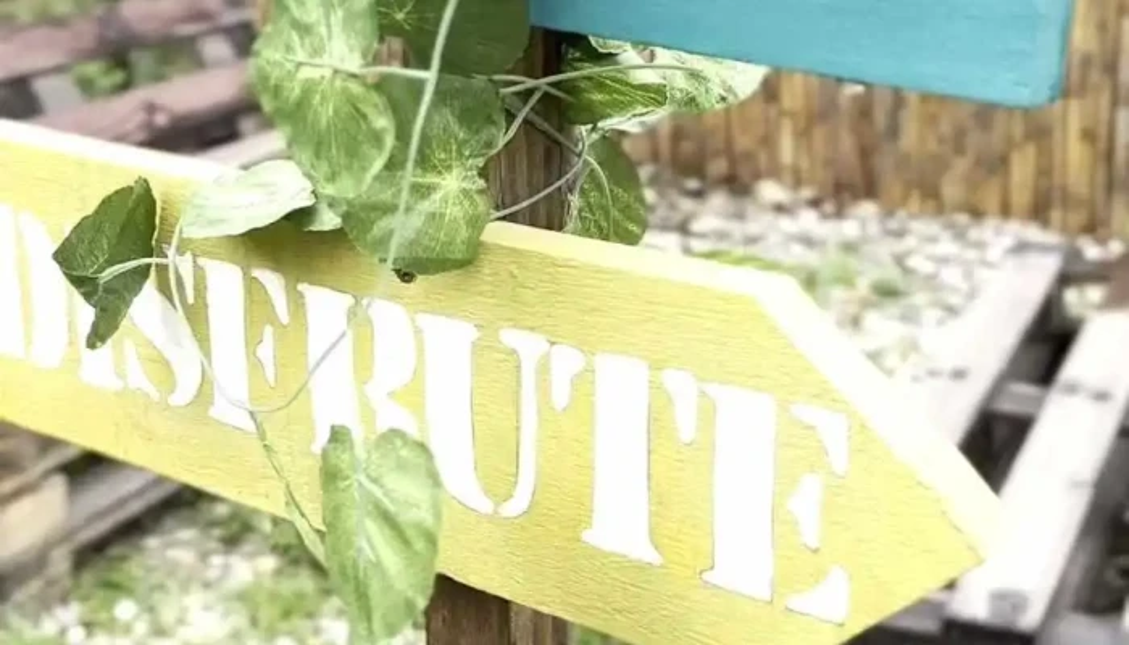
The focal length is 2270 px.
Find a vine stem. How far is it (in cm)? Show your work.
Pixel: (245, 407)
Endpoints: (174, 229), (323, 565)
Size in the image = √((323 - 174)² + (565 - 229)²) = 368 px
Real size ≈ 12.9 cm
Depth = focal length × real size / size in the image = 2270 × 12.9 / 368 = 79.6 cm
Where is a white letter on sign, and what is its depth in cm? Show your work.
Pixel: (812, 511)
Endpoints: (820, 408), (821, 620)
Size in the image = √((821 - 820)² + (620 - 408)²) = 212 px
Real size ≈ 6.8 cm
Depth = focal length × real size / size in the image = 2270 × 6.8 / 212 = 72.8 cm
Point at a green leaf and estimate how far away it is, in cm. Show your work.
Pixel: (433, 179)
Endpoints: (400, 270), (468, 79)
Size in the image = √((468 - 400)² + (270 - 79)²) = 203 px
Real size ≈ 6.8 cm
Depth = focal length × real size / size in the image = 2270 × 6.8 / 203 = 76.0 cm
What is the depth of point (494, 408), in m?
0.80
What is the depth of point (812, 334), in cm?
72.6
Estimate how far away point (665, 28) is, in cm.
74.0
